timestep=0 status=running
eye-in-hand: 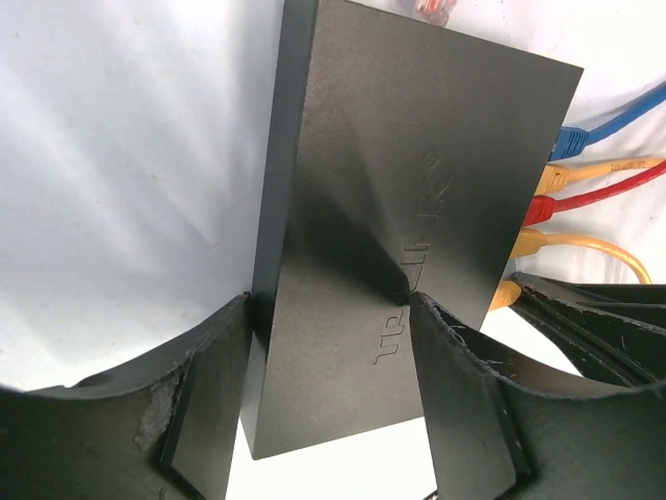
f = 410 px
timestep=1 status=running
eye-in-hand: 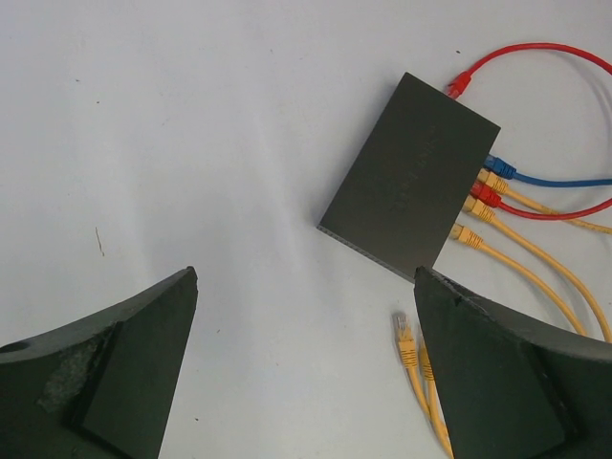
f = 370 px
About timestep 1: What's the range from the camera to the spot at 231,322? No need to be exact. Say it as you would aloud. thirty-one centimetres
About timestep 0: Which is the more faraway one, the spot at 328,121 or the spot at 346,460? the spot at 346,460
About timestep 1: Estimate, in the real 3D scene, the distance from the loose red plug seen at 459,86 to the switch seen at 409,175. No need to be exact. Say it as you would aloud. eleven centimetres
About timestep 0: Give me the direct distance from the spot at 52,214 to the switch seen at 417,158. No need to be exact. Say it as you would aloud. ten centimetres
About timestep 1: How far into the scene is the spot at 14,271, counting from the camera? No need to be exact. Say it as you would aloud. thirty centimetres
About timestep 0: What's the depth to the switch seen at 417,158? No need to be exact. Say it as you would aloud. twelve centimetres
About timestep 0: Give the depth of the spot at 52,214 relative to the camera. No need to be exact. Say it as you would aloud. eleven centimetres
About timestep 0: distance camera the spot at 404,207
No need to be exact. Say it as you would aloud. thirteen centimetres
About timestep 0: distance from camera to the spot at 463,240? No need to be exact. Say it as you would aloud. fifteen centimetres
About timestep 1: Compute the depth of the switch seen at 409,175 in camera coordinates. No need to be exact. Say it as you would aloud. thirty-two centimetres
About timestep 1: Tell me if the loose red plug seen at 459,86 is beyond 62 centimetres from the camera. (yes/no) no
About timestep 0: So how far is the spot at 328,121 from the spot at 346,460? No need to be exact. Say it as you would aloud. twenty centimetres
